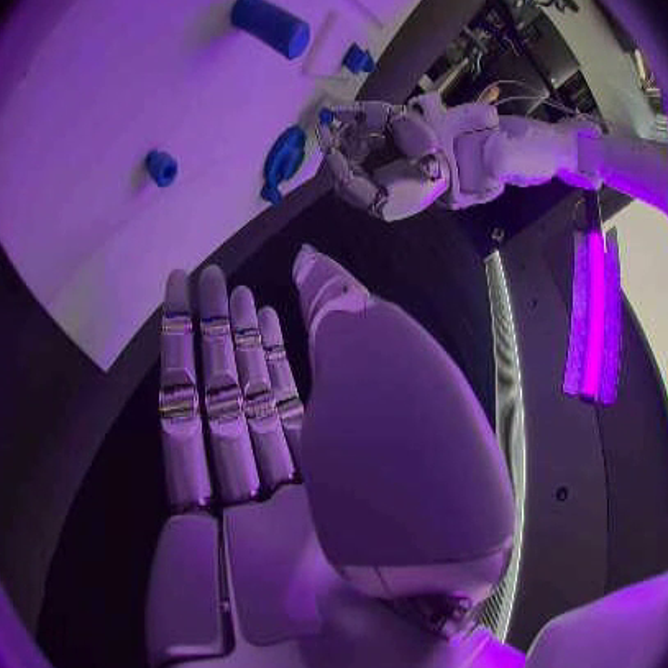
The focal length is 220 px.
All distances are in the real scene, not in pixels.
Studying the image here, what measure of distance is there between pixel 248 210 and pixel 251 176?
52 millimetres

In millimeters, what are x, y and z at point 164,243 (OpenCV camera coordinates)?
(-131, -58, 138)

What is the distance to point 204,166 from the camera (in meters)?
0.128

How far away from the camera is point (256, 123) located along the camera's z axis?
145 mm

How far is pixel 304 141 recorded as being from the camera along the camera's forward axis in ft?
0.716

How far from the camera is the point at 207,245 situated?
206 millimetres

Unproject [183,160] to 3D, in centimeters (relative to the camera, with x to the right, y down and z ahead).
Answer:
(-9.5, -9.0, 10.5)

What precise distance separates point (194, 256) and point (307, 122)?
17.3 centimetres

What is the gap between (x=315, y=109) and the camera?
203mm

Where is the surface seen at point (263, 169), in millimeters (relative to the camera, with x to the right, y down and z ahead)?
(-76, -143, 209)

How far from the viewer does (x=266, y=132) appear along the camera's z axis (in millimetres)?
165

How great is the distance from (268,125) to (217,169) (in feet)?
0.187

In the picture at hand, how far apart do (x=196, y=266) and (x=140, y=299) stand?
0.075 meters

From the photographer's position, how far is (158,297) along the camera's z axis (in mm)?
169

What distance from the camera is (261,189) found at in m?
0.236

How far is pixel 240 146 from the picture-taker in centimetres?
14.9
